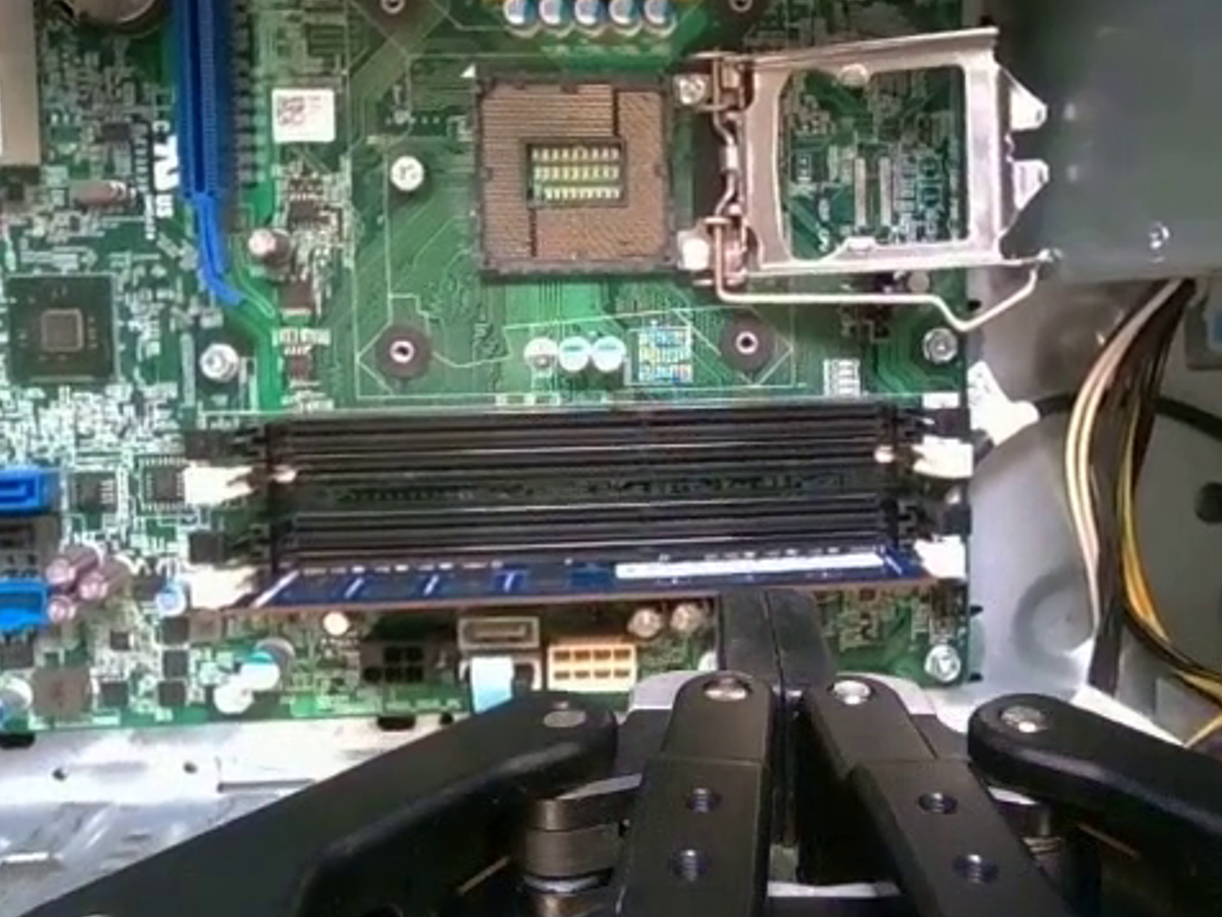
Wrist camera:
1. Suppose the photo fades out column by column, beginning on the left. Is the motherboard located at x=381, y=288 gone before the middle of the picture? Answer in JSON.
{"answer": "yes"}
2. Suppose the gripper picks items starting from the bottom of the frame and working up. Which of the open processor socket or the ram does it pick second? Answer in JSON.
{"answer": "the open processor socket"}
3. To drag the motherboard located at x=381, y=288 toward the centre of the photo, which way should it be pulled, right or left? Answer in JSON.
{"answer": "right"}
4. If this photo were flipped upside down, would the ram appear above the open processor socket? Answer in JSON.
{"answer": "yes"}
